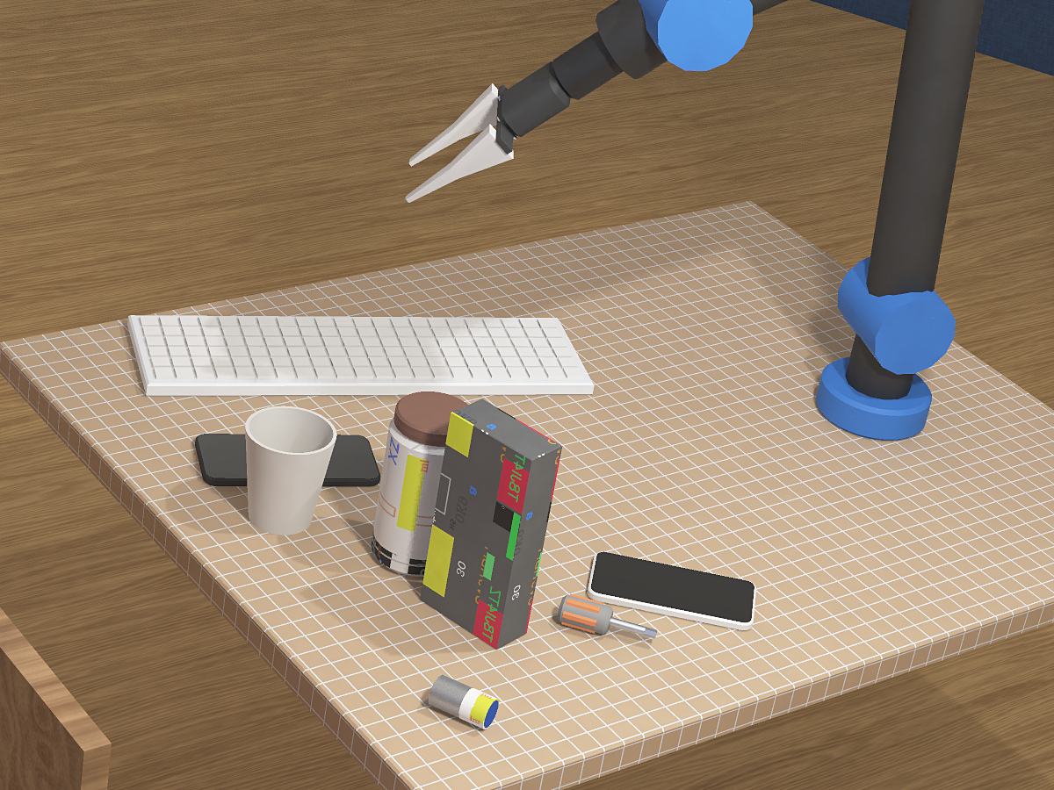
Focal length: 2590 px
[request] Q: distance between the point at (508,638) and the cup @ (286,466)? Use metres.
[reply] 0.24
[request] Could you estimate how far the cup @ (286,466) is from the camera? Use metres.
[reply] 2.18
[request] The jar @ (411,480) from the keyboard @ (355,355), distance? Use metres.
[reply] 0.35
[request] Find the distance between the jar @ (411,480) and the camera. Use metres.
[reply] 2.15
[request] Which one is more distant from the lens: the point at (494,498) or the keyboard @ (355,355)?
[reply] keyboard @ (355,355)
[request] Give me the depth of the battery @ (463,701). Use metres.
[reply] 2.03
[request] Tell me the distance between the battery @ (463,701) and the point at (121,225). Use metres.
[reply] 2.12
